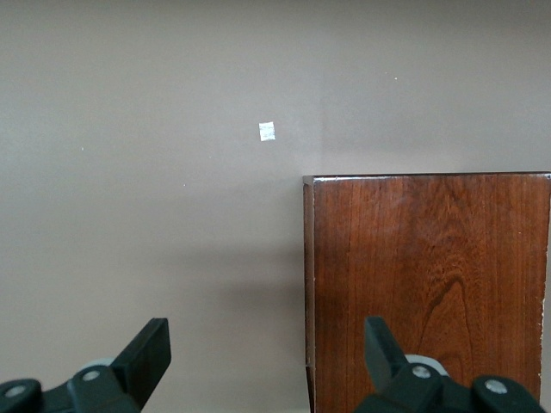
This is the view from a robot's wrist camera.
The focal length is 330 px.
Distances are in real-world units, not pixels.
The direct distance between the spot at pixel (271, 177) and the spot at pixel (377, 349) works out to 17.7 inches.
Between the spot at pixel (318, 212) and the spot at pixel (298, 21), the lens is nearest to the spot at pixel (318, 212).
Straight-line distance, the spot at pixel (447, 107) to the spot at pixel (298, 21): 11.1 inches.
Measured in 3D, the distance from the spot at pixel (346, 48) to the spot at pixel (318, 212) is 13.0 inches.
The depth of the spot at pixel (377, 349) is 5.0 inches.
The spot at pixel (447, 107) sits 21.5 inches from the camera.
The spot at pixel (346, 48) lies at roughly 21.2 inches from the camera.
